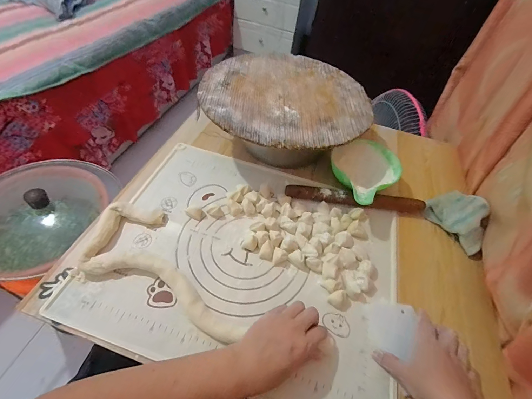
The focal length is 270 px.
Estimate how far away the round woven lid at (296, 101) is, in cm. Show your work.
Edge pixels: (198, 101), (370, 101)
True size ≈ 36.8 cm
Size in pixels = 370 - 198 = 172 px
Depth = focal length * true size / size in pixels = 270 * 36.8 / 172 = 57.8 cm
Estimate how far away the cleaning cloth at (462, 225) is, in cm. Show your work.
Edge pixels: (424, 212), (489, 212)
True size ≈ 13.2 cm
Size in pixels = 489 - 424 = 65 px
Depth = focal length * true size / size in pixels = 270 * 13.2 / 65 = 54.8 cm
